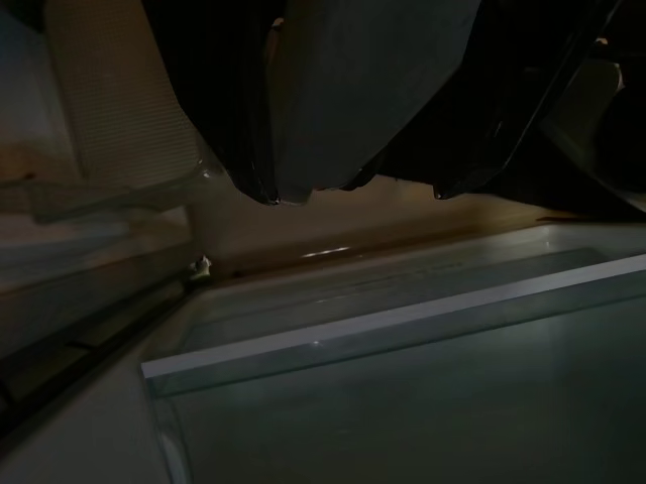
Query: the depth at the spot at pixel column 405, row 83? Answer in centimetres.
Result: 7.6
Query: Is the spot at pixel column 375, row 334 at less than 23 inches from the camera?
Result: Yes.
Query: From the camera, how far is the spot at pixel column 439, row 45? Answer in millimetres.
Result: 68
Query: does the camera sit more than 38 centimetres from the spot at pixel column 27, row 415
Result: No.
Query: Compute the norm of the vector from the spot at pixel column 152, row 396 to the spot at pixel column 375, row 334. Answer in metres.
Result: 0.155
